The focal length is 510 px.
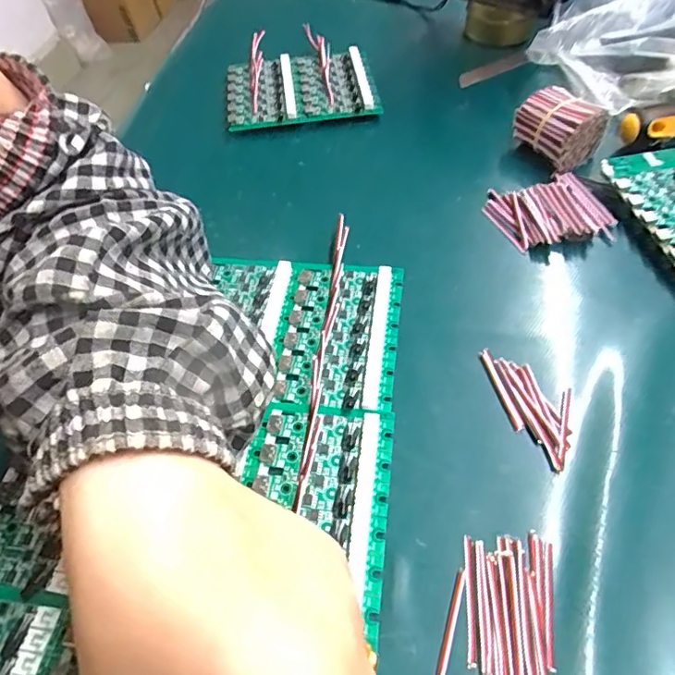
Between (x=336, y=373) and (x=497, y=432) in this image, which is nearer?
(x=497, y=432)

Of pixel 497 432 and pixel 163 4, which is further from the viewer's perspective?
pixel 163 4

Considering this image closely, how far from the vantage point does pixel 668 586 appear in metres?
0.208

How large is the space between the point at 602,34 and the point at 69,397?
460mm

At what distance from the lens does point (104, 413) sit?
16.2cm

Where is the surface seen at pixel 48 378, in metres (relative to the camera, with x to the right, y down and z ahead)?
(-0.098, 0.014, 0.174)

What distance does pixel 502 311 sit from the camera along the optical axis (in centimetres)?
29.6

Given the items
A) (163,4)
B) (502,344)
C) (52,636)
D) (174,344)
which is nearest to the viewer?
(174,344)

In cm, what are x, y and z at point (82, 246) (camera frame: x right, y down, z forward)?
(-10.1, -3.6, 20.3)

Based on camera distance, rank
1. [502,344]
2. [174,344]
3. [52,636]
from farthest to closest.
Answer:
[502,344]
[52,636]
[174,344]

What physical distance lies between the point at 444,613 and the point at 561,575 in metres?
0.052

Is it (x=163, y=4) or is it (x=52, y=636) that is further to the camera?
(x=163, y=4)

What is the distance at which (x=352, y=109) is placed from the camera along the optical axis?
412 millimetres

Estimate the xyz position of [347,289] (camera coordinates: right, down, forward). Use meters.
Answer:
(0.006, -0.029, 0.311)

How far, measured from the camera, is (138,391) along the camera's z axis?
172 mm

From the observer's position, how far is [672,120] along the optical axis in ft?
1.114

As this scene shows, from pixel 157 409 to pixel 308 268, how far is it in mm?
171

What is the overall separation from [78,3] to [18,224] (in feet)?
7.182

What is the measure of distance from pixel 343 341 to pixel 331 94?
250 mm

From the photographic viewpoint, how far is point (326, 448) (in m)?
0.252

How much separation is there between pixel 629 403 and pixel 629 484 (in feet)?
0.141

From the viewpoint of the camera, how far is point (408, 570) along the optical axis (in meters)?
0.222

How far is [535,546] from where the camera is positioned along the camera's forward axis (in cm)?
21.9
